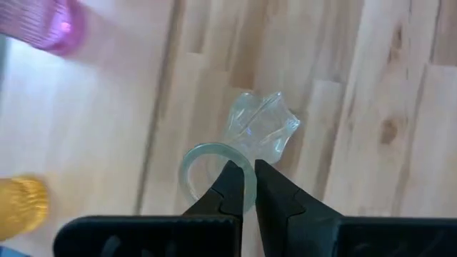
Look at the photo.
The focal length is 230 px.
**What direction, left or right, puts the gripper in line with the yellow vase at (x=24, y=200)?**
left

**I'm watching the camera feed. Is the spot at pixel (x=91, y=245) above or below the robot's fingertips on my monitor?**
below

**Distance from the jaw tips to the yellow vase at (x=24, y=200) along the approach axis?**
approx. 9.6 cm

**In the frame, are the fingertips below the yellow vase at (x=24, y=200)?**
no

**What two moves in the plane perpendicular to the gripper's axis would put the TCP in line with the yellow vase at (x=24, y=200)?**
21.8 cm to the left, then 9.0 cm down

